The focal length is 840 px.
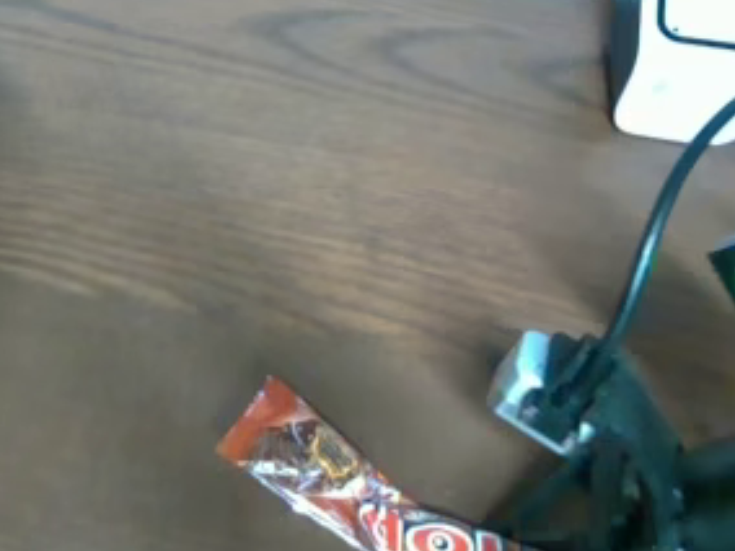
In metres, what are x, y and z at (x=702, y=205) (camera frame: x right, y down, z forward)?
(0.211, -0.044, 0.597)

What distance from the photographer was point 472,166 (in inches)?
22.89

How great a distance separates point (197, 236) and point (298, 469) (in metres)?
0.17

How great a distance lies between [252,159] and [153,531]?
253 mm

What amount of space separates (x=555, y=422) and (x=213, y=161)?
0.29m

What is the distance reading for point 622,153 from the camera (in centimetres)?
61.1

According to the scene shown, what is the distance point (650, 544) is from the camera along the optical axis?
33.0 cm

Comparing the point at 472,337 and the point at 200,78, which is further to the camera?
the point at 200,78

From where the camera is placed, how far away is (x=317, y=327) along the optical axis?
489 millimetres

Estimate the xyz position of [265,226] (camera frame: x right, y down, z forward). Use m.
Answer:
(-0.065, -0.030, 0.523)

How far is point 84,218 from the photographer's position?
1.638 ft

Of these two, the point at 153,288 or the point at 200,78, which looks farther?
the point at 200,78

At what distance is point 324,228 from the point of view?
0.53m

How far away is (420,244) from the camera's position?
0.54m

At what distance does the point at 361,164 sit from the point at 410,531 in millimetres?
251

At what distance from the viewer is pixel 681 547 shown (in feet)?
1.11

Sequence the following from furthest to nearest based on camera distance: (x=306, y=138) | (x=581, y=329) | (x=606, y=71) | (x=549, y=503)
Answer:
(x=606, y=71) > (x=306, y=138) > (x=581, y=329) > (x=549, y=503)

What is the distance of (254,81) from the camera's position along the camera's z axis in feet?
1.94

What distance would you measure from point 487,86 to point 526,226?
0.12 meters

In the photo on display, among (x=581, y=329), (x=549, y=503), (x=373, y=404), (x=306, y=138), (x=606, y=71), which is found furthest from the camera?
(x=606, y=71)

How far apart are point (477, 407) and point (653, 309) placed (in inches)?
5.29

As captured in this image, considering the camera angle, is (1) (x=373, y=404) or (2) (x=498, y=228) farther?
(2) (x=498, y=228)

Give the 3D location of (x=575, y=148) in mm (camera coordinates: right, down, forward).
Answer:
(135, -84, 607)
